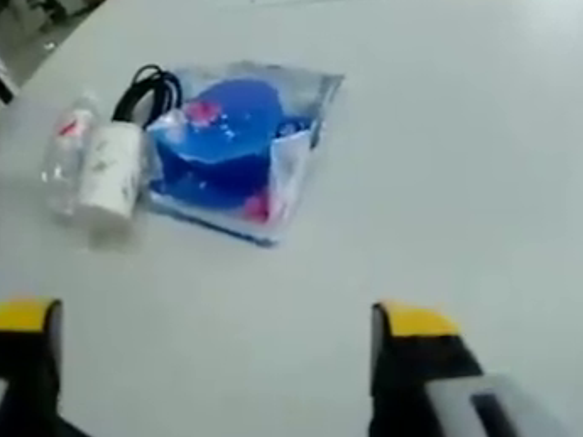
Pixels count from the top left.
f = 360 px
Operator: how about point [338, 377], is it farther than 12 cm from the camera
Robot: yes
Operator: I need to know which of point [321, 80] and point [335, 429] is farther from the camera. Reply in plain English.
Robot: Point [321, 80] lies farther out.
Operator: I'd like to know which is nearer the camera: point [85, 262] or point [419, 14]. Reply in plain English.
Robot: Point [85, 262], it seems.
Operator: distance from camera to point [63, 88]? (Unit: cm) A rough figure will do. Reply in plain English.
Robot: 49 cm from the camera.
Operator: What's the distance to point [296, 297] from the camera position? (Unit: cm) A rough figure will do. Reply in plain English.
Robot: Estimated at 24 cm.
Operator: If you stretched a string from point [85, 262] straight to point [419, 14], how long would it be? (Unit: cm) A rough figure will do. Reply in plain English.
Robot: The distance is about 48 cm.
